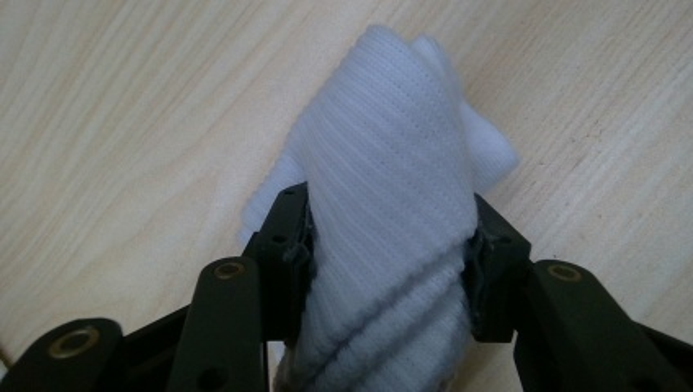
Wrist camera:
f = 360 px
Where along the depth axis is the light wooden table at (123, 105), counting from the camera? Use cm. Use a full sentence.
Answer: From the viewpoint of this photo, the light wooden table at (123, 105) is 14.1 centimeters away.
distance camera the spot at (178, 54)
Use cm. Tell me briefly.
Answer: The spot at (178, 54) sits 13.9 centimeters from the camera.
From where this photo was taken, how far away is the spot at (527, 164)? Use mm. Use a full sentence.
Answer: The camera is separated from the spot at (527, 164) by 110 millimeters.
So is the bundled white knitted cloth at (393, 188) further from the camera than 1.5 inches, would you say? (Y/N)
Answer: Y.
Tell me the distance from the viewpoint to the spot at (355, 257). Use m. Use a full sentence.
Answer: The distance from the camera to the spot at (355, 257) is 0.080 meters.
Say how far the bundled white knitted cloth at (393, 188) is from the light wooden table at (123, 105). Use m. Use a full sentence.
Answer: The distance of the bundled white knitted cloth at (393, 188) from the light wooden table at (123, 105) is about 0.122 meters.
